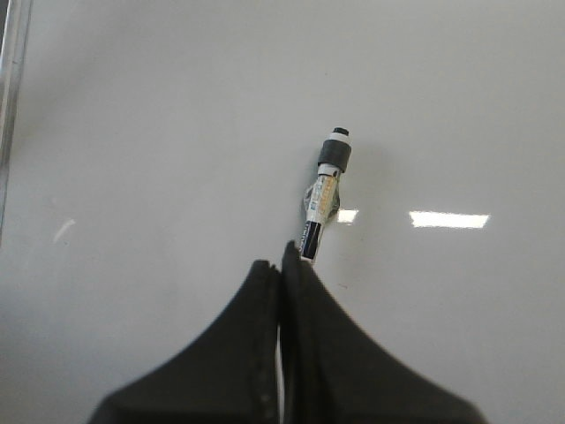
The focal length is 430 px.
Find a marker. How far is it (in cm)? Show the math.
Pixel: (336, 149)
Edges: (312, 191), (334, 197)
Size in the image = sqrt((334 - 312)^2 + (197 - 191)^2) = 23 px
Actual size ≈ 1.9 cm
Distance from the camera = focal length * actual size / size in the image = 430 * 1.9 / 23 = 35.5 cm
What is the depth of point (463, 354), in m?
0.344
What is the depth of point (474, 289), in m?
0.353
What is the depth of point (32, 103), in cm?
39.6
